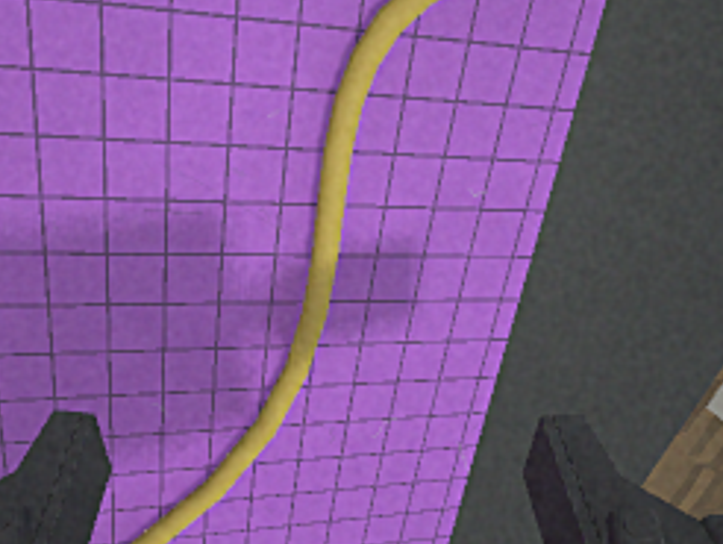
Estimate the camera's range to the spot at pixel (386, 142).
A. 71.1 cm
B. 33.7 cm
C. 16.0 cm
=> C. 16.0 cm
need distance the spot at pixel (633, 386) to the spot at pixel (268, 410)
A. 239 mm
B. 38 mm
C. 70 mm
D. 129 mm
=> D. 129 mm
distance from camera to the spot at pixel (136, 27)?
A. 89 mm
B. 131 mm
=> B. 131 mm
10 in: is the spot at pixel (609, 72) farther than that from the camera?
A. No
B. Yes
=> A. No
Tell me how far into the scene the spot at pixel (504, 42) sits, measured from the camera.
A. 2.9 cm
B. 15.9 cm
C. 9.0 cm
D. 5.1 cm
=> B. 15.9 cm
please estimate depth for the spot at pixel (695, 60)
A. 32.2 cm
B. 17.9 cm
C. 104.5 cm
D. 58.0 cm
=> B. 17.9 cm
